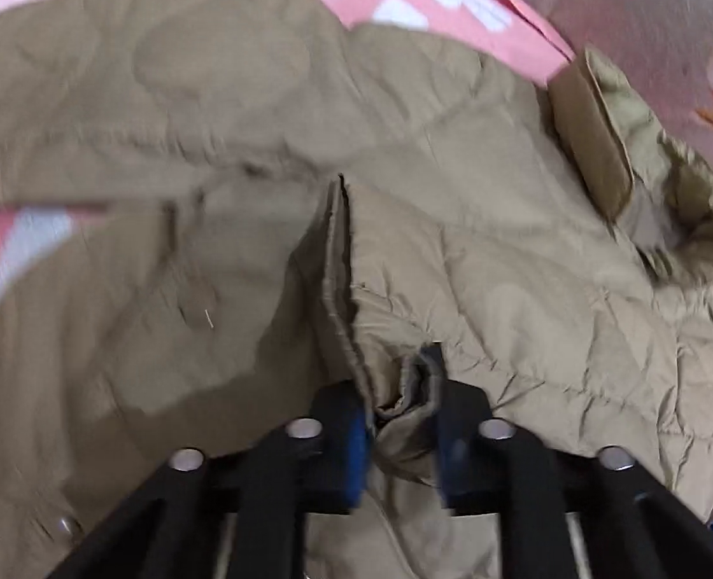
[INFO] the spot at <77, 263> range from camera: 11.1 cm.
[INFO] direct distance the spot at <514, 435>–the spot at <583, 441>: 9.8 cm.
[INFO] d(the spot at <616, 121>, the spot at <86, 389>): 38.6 cm.
